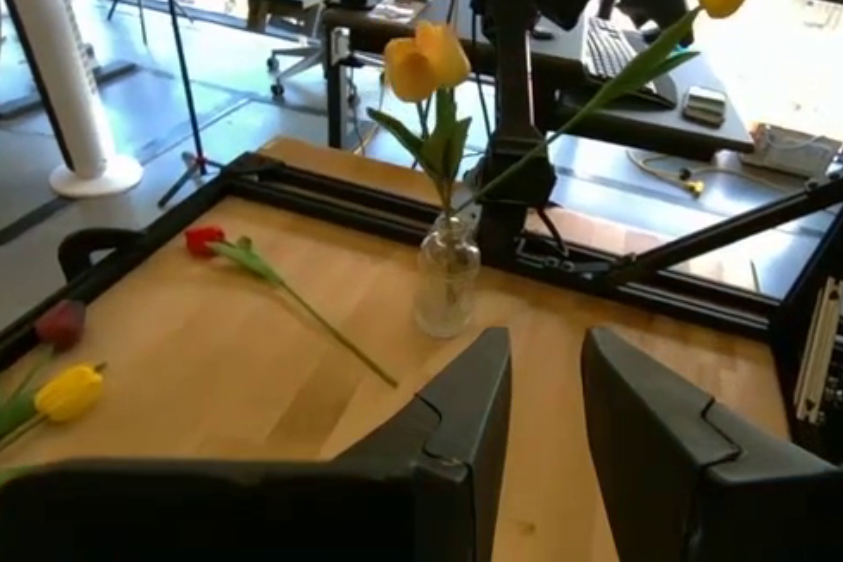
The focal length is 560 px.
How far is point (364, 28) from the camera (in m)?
0.963
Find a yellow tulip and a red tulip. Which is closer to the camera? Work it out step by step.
Yellow tulip: pixel (66, 397), depth ≈ 44.5 cm
Red tulip: pixel (59, 326), depth ≈ 49.4 cm
Depths: 44.5 < 49.4
Closer: yellow tulip
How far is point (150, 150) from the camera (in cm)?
230.9
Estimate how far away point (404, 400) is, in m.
0.525
